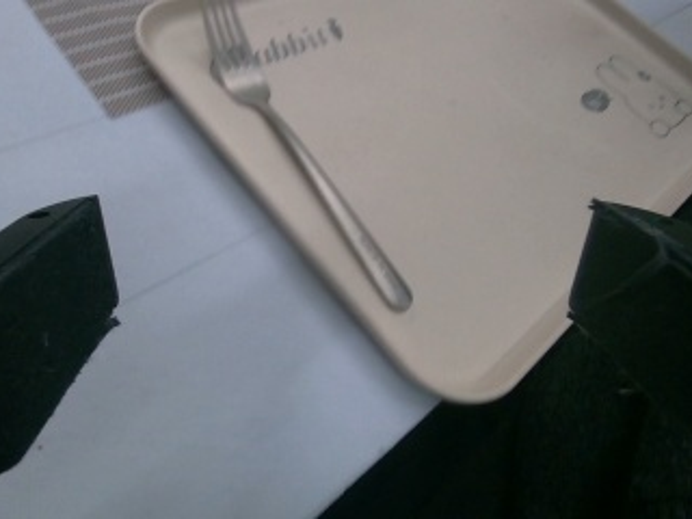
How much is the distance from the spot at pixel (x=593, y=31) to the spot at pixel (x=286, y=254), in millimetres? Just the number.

346

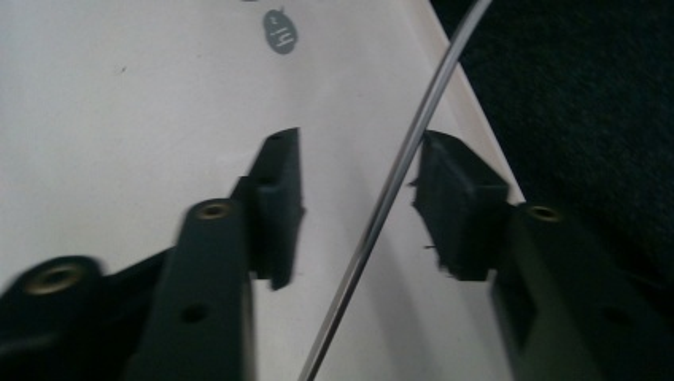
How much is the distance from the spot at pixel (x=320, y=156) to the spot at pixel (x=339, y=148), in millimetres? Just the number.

11

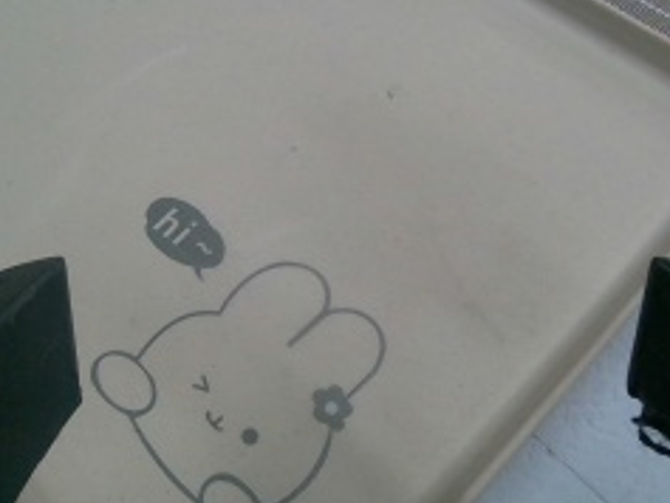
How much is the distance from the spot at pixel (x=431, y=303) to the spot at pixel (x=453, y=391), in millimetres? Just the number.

27

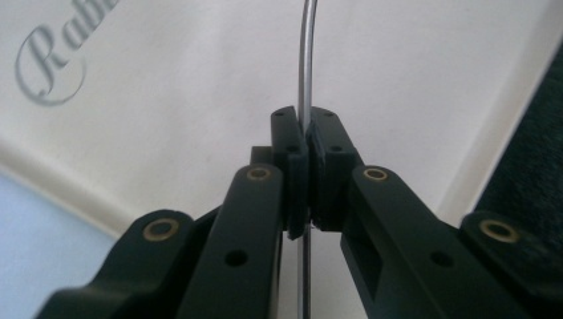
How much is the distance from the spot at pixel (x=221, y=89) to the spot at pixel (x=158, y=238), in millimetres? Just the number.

100

